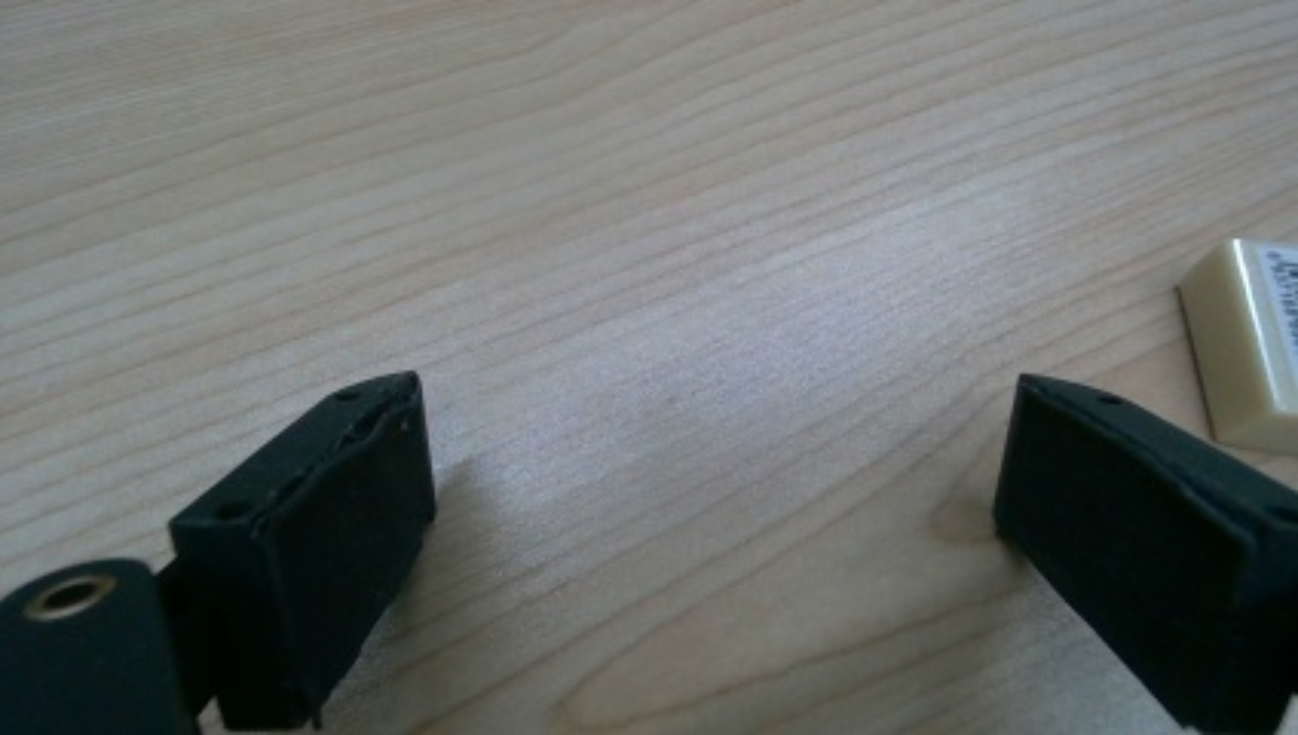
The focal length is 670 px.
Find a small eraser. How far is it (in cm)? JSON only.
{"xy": [1241, 283], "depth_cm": 10.6}
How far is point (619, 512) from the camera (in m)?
0.101
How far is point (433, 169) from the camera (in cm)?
13.2
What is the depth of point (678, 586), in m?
0.096
